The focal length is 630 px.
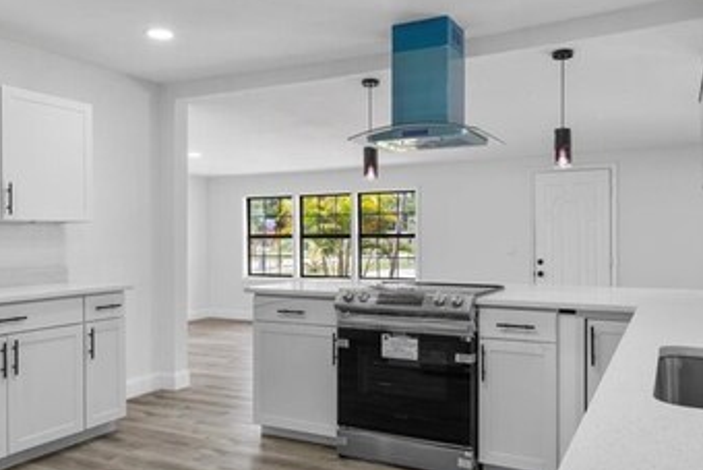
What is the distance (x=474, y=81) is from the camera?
4.64 m

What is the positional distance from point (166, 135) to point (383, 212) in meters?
4.88

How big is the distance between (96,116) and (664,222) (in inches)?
250

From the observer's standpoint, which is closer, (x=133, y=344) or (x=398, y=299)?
(x=398, y=299)

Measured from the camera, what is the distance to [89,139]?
3.95m

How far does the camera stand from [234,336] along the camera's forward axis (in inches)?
308

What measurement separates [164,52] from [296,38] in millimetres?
931

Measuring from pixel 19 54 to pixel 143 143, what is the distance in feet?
3.63

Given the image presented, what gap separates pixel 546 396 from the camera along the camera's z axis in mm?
3009

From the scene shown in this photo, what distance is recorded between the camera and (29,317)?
327cm

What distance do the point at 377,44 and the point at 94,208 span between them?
2.21 meters

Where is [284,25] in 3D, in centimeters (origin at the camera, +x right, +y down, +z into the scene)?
(-38, -118, 351)

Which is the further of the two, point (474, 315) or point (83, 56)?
point (83, 56)

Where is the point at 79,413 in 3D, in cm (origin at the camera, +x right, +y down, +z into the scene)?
(-152, 99, 353)

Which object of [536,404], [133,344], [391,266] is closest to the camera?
[536,404]

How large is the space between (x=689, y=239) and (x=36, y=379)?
6.98 m

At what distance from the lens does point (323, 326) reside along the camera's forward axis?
3548 mm

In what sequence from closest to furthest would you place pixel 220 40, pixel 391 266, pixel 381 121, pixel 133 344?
pixel 220 40, pixel 133 344, pixel 381 121, pixel 391 266

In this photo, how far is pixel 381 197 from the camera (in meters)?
9.28

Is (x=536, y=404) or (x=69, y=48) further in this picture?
(x=69, y=48)

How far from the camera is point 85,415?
11.7ft

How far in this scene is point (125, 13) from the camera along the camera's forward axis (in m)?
3.30

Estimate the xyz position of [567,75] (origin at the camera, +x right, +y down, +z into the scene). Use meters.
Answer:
(1.53, -1.14, 4.47)
